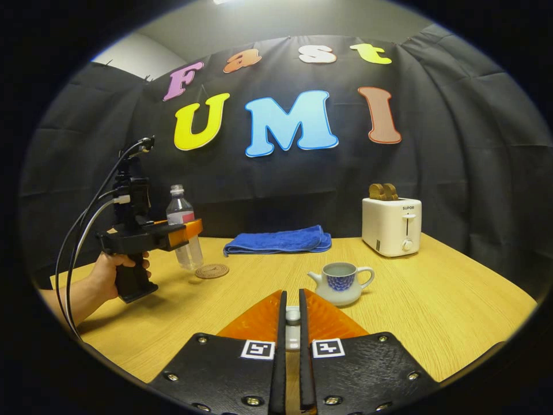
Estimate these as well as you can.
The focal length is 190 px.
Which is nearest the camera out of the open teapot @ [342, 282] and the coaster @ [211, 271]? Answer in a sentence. From the camera's viewpoint, the closer of the open teapot @ [342, 282] and the coaster @ [211, 271] is the open teapot.
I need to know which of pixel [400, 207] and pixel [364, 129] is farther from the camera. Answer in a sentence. Of pixel [400, 207] and pixel [364, 129], the one farther from the camera is pixel [364, 129].
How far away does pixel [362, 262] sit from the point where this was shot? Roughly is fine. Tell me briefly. The camera is separated from pixel [362, 262] by 414mm.
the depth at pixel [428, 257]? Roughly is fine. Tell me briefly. Pixel [428, 257] is at a depth of 341mm.
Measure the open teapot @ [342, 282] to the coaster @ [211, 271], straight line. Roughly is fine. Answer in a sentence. Measured in 3D, the distance from the open teapot @ [342, 282] to the coaster @ [211, 271] is 333mm.
